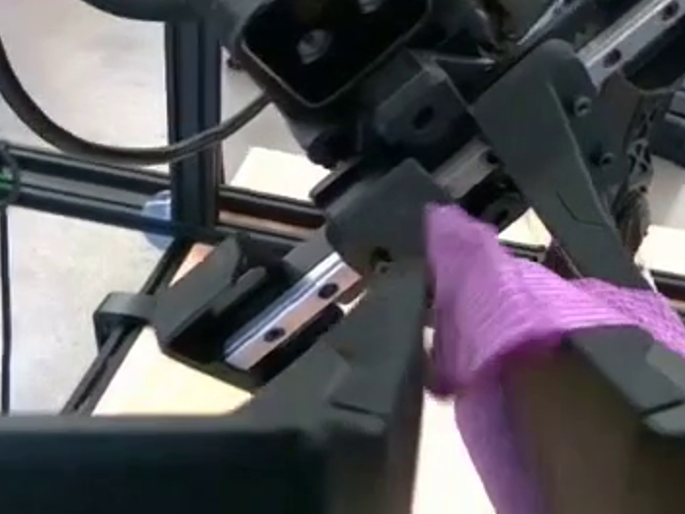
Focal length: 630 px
claw tip to the bandage at 532,319 distance (inches): 1.0
